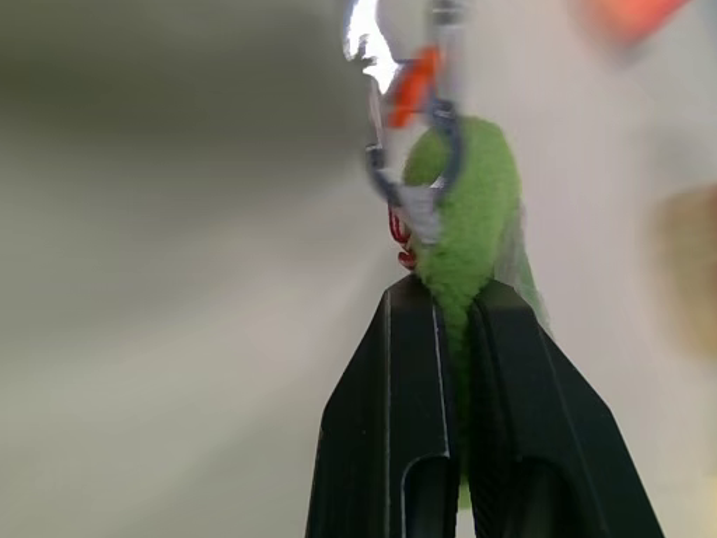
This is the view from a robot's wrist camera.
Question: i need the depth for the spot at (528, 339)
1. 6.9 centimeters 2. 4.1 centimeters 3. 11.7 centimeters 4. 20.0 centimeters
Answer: 1

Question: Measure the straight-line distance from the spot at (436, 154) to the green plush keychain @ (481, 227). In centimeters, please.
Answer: 1.3 centimeters

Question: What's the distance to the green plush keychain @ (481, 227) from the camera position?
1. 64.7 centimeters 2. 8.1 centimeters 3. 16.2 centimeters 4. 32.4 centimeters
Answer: 2

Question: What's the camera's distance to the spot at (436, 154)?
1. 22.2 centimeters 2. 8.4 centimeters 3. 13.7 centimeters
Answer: 2

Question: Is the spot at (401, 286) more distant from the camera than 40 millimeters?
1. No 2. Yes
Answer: 2

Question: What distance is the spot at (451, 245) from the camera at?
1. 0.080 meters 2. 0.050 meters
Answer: 1

